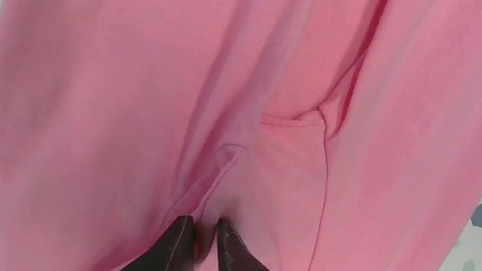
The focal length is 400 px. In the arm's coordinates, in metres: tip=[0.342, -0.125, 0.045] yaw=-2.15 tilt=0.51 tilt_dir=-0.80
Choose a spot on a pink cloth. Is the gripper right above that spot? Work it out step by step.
Pink cloth: at (321, 78)
Spot straight below the gripper: (200, 197)
Error right in the image: about 0.052 m
Error up in the image: about 0.048 m
Image right, in the arm's axes = (cos(yaw), sin(yaw)) = (cos(-2.15), sin(-2.15)) = (-0.547, -0.837)
Image up, in the arm's axes = (-sin(yaw), cos(yaw)) = (0.837, -0.547)
Move = error right * image right + error up * image up = 0.052 * (-0.547, -0.837) + 0.048 * (0.837, -0.547) = (0.012, -0.070) m
Goal = tip + move = (0.342, -0.125) + (0.012, -0.070) = (0.354, -0.195) m
Distance to move = sqrt(0.012^2 + (-0.070)^2) = 0.071 m
Lined up (within 0.02 m)? 0.071 >= 0.02, so no
